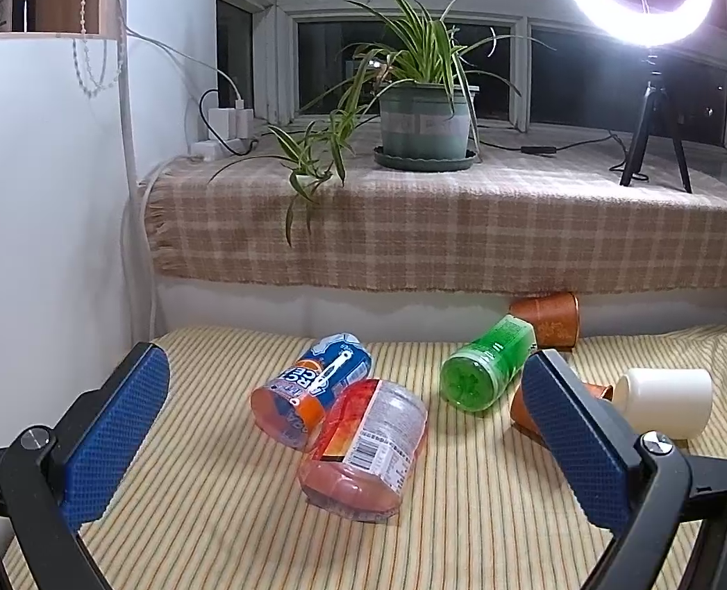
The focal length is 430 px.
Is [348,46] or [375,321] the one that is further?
[348,46]

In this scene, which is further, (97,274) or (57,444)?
(97,274)

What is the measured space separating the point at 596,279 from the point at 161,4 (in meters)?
0.727

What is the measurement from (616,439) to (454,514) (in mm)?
284

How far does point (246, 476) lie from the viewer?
0.344m

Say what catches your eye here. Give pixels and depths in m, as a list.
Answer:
- red label (364, 450): 0.288 m
- blue-orange can (312, 387): 0.377 m
- potted plant (423, 116): 0.524 m

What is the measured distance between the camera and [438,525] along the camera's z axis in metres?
0.303

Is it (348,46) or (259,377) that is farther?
(348,46)

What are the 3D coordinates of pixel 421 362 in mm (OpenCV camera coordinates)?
(68, 81, 504)

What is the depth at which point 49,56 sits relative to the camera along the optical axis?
0.297 meters

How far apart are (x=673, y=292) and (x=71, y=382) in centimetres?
80.0

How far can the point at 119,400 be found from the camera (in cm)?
8.3

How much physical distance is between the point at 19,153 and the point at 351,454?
0.397 meters

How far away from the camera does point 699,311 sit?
20.48 inches

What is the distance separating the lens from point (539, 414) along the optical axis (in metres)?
0.101

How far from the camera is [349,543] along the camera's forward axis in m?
0.290

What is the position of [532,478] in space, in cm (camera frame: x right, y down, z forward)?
(15.0, 16.9, 33.8)

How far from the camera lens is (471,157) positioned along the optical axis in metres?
0.598
